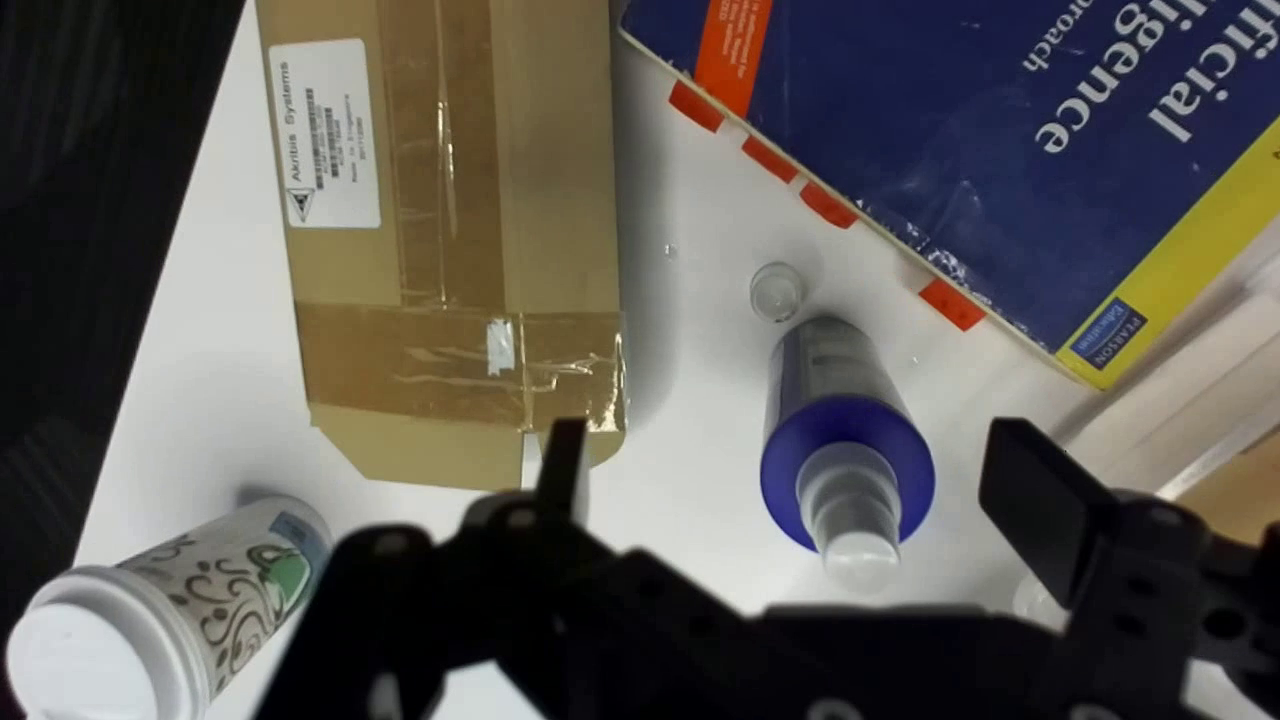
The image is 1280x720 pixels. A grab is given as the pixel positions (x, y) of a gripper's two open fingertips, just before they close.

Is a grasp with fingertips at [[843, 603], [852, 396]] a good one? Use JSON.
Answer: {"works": true}

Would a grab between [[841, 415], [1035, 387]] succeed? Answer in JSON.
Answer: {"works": false, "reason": "misses"}

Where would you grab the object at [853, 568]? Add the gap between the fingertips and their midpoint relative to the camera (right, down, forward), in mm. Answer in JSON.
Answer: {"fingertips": [[760, 515], [938, 482]], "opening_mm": 47, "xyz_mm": [54, 37, 198]}

